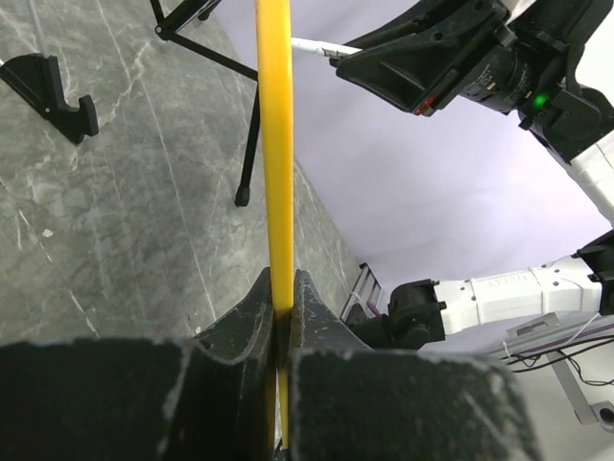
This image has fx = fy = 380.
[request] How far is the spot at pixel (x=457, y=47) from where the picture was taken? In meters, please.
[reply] About 0.290 m from the camera.
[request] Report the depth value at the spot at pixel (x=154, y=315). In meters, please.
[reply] It's roughly 0.302 m from the lens.
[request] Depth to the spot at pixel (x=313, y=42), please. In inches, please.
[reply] It's 10.9 in away.
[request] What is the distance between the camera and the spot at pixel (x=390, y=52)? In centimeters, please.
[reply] 29.0 cm.
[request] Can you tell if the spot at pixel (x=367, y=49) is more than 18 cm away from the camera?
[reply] yes
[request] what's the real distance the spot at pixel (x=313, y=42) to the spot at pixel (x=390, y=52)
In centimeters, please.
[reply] It comes to 6.2 cm.
